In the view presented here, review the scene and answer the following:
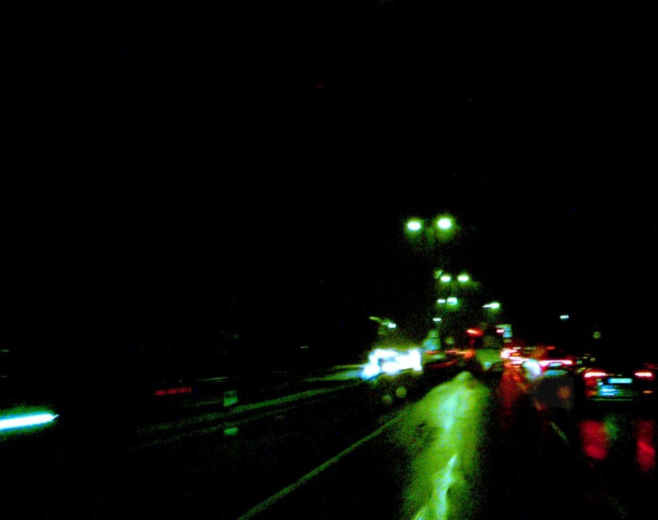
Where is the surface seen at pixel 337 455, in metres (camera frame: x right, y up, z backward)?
(0.12, -2.80, -7.73)

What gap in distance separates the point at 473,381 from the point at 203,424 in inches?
1134

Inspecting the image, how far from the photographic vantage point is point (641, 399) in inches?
564

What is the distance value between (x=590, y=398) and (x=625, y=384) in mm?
1153

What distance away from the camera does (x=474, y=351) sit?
34243 millimetres

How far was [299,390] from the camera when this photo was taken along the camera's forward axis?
36.9 feet

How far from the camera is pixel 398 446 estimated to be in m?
8.30

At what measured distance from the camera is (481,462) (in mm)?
7083

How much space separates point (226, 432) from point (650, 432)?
7537 millimetres

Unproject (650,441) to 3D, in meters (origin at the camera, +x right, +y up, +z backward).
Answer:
(5.31, -2.92, -8.55)

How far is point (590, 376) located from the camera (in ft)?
45.2

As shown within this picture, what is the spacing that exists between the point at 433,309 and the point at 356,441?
28.6m

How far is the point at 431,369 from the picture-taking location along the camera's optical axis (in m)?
33.5

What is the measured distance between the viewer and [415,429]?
34.2 feet

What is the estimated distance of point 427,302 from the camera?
122ft

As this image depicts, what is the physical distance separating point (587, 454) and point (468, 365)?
2750cm

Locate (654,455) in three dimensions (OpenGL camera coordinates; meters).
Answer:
(4.65, -2.72, -7.35)
